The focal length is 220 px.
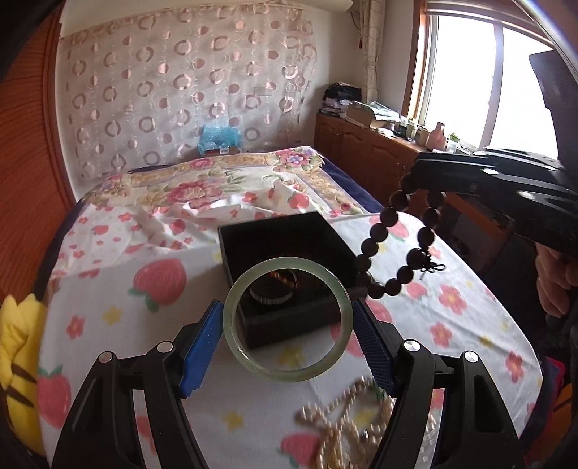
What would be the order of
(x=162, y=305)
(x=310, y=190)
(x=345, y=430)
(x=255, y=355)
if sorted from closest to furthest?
1. (x=345, y=430)
2. (x=255, y=355)
3. (x=162, y=305)
4. (x=310, y=190)

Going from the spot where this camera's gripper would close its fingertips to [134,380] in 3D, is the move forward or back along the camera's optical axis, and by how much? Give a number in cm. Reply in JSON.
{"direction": "back", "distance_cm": 7.6}

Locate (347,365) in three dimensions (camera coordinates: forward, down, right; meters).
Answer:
(0.188, 0.117, 0.057)

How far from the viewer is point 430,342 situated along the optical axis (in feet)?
0.68

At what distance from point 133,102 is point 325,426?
210.8 cm

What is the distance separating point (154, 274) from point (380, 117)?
5.748ft

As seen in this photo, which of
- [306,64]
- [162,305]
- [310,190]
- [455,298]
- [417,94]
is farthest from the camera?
[306,64]

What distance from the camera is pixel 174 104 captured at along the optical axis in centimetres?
137.6

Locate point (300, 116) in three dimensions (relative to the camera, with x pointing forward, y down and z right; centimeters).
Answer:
(190.3, -126.0, 11.5)

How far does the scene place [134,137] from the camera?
1.38 metres

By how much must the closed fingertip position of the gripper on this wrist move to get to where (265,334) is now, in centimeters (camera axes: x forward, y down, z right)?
(4.8, 4.1, -2.0)

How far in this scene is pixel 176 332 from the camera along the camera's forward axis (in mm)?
196

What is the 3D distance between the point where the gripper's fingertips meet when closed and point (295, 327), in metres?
0.07

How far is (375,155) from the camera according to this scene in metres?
1.49

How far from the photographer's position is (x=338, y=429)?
13.8 cm

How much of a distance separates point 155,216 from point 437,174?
0.88 meters

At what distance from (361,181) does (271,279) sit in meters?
1.68

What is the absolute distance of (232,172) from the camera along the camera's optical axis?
3.675 ft

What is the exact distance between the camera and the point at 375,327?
87 mm

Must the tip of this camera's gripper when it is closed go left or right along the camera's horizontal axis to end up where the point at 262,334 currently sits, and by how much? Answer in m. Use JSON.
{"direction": "left", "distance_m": 0.022}

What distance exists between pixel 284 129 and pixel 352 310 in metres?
2.15

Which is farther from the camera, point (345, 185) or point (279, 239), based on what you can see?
point (345, 185)

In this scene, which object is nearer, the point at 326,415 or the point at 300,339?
the point at 326,415

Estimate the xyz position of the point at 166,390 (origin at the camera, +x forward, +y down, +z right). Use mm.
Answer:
(51, 45, -38)

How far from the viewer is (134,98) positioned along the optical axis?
1164 mm

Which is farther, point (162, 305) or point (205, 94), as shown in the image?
point (205, 94)

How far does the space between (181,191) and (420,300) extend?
41.28 inches
